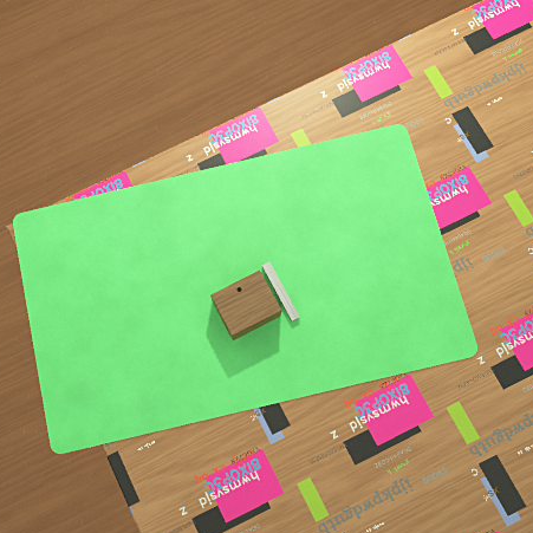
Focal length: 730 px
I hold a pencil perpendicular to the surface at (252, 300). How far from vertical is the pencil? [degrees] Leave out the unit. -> 0
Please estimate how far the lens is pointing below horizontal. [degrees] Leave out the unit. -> 75
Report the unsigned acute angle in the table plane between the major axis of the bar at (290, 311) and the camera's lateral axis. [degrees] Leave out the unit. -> 62
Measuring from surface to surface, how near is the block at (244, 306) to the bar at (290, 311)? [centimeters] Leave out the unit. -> 0.9
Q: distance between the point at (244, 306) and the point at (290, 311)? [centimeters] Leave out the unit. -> 6.5
